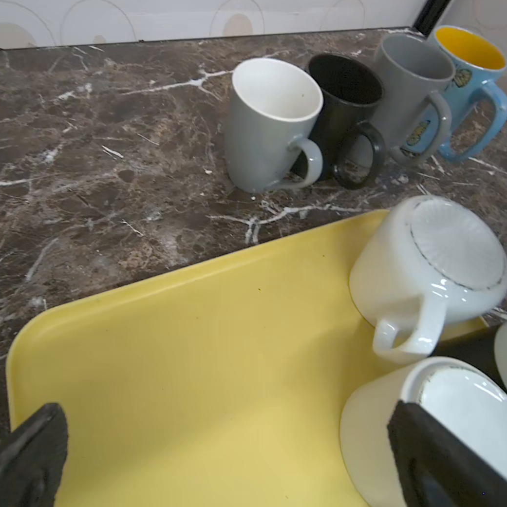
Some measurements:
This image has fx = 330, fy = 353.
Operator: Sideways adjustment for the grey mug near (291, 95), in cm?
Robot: Around 6.2 cm to the right.
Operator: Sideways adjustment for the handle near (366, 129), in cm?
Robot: Around 13.4 cm to the right.
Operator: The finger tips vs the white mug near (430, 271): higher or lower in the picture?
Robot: The finger tips are lower in the picture.
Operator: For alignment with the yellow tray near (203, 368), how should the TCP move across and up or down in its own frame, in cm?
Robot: Move the gripper 1.8 cm to the left and 10.6 cm down.
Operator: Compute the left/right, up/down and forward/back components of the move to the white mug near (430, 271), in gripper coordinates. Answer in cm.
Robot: The fingertips will meet the white mug near (430, 271) after a gripper-frame move of 13.9 cm to the right, 3.0 cm down and 12.6 cm forward.
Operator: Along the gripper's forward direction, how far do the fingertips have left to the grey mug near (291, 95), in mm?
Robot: That'd be 275 mm.
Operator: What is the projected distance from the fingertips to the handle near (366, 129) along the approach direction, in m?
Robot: Close to 0.260 m.
